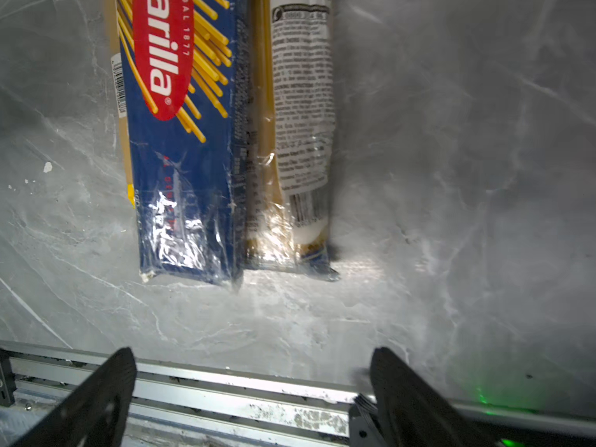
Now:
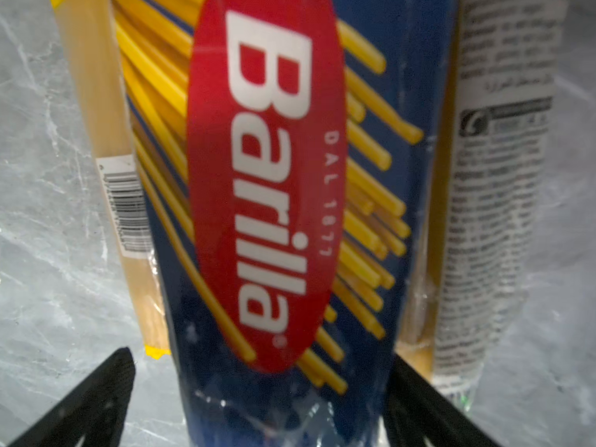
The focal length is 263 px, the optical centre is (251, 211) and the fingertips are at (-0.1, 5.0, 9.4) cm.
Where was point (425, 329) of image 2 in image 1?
[271, 144]
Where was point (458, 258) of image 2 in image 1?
[278, 91]
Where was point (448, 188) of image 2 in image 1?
[270, 51]
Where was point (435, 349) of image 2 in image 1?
[277, 156]
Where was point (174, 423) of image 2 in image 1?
[147, 285]
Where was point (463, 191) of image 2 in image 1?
[276, 51]
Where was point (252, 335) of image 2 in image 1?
[155, 96]
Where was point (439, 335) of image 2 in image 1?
[277, 146]
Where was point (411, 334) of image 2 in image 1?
[264, 149]
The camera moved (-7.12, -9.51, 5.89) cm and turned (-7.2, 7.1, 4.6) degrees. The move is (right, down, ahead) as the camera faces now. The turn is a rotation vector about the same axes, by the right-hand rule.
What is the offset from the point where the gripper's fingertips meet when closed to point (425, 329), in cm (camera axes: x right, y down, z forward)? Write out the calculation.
Same point in image 1: (271, 144)
Lens distortion: small
Corrected for the turn = (271, 144) rotated by (7.2, -7.1, -4.6) degrees = (231, 107)
Parallax in y = 107 - 329 = -222 px
Pixels from centre = 107 - 211 = -104 px
Depth = (focal length * move down - pixels from centre * move ahead) / parallax = (263 * (-9.51) - (-104) * 5.89) / (-222) = (-2501.13 - (-612.56)) / (-222) = -1888.57 / (-222) = 8.5 cm
Right of the camera: about 5.6 cm
Down from the camera: about 3.6 cm
Offset = (right, down, depth) - fingertips = (5.6, 3.6, 8.5) - (-0.1, 5.0, 9.4) = (5.7, -1.4, -0.9) cm
Between the fingers? no
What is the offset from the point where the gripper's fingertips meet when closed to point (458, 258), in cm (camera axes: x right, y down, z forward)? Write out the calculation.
Same point in image 1: (278, 91)
Lens distortion: small
Corrected for the turn = (278, 91) rotated by (7.2, -7.1, -4.6) degrees = (234, 48)
Parallax in x = 234 - 458 = -224 px
Pixels from centre = 234 - 251 = -17 px
Depth = (focal length * move right - pixels from centre * move ahead) / parallax = (263 * (-7.12) - (-17) * 5.89) / (-224) = (-1872.56 - (-100.13)) / (-224) = -1772.43 / (-224) = 7.9 cm
Right of the camera = (x - centre x) * depth / focal length = (458 - 251) * 7.9 / 263 = 6.2 cm
Down from the camera = (y - centre y) * depth / focal length = (258 - 211) * 7.9 / 263 = 1.4 cm
Offset = (right, down, depth) - fingertips = (6.2, 1.4, 7.9) - (-0.1, 5.0, 9.4) = (6.3, -3.6, -1.5) cm
Between the fingers? no
